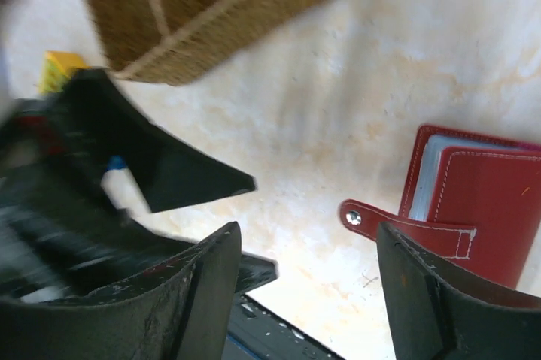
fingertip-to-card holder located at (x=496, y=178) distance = 4.0 inches
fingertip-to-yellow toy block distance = 15.7 inches
